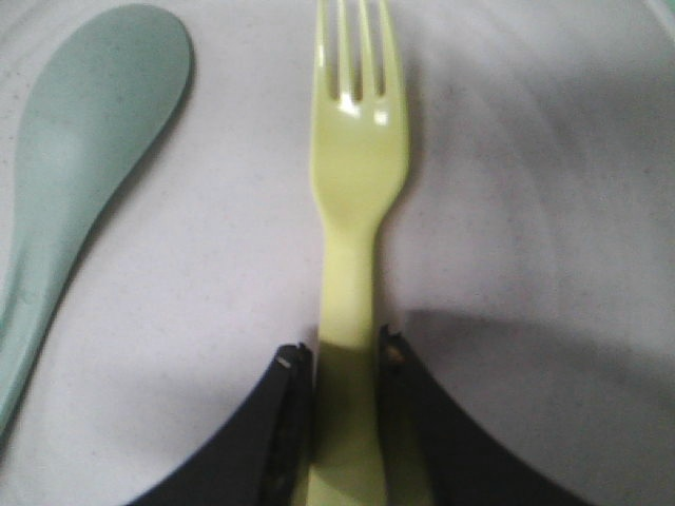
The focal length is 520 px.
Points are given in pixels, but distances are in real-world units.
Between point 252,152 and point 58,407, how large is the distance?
0.090 m

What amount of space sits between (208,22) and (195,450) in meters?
0.118

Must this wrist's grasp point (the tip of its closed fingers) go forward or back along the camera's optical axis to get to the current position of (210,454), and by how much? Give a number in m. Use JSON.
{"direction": "back", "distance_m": 0.045}

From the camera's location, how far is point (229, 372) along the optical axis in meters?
0.142

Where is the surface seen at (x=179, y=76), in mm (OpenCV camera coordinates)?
(-43, -45, 144)

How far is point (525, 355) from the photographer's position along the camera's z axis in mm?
132

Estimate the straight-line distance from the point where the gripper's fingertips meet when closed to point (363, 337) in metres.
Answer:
0.012

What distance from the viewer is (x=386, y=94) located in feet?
0.431

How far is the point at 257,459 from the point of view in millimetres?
71

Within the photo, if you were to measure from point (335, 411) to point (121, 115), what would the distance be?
10.2 centimetres

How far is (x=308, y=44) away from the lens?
0.143m

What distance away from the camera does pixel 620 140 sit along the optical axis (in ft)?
0.433

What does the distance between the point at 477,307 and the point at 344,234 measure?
40 mm

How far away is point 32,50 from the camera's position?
5.97 inches

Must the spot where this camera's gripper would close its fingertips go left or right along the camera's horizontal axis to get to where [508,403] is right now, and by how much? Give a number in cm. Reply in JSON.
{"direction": "right", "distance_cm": 4.1}

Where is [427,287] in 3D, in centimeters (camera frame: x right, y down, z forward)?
(2.5, 1.2, 13.7)

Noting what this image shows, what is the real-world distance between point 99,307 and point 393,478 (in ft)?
0.361

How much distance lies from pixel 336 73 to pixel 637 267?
9.1cm

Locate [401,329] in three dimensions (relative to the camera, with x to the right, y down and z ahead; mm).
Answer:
(18, 23, 135)

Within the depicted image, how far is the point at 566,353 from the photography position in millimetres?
131

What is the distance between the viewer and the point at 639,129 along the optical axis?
5.18 inches

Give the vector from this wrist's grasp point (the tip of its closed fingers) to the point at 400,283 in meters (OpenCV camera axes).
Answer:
(0.015, -0.021, 0.021)
